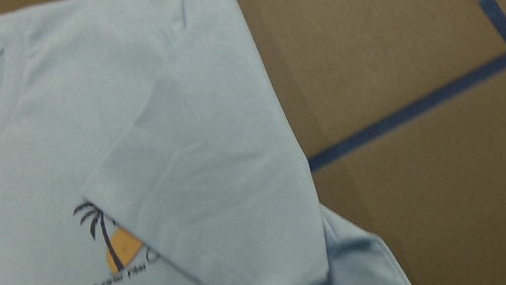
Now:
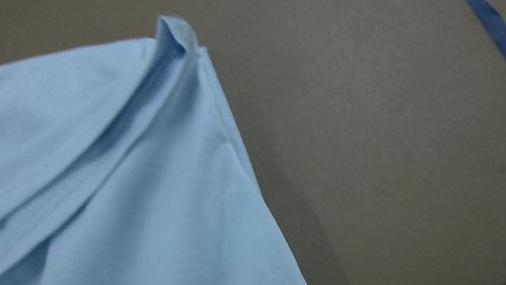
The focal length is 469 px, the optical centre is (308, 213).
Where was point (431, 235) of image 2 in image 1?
[385, 62]
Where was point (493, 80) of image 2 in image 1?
out of view
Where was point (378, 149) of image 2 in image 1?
[347, 8]
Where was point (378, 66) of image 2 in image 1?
out of view
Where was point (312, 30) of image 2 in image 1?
out of view
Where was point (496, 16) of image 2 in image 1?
out of view
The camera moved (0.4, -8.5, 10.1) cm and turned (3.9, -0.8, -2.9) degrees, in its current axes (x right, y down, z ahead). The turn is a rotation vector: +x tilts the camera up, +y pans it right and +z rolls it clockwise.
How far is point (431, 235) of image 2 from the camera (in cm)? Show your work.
Match in image 1: (385, 62)
Lens distortion: small
Without the rotation = (385, 62) rotated by (-3.9, 0.8, 2.9) degrees = (397, 100)
Disparity in y = 100 − 235 = -135 px
Pixels from centre = 100 − 213 = -113 px
Depth = (focal length × move down − pixels from centre × move ahead) ÷ disparity = (469 × (-8.5) − (-113) × 10.1) ÷ (-135) = (-3986.5 − (-1141.3)) ÷ (-135) = -2845.2 ÷ (-135) = 21.1 cm
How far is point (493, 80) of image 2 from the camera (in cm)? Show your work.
Match in image 1: out of view, so can't triangulate
Depth ≈ 22.4 cm
